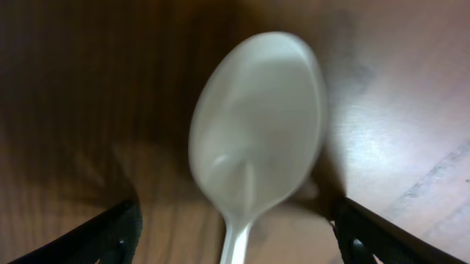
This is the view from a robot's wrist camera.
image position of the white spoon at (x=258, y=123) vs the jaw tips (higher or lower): Higher.
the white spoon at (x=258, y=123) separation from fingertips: 4.4 cm.
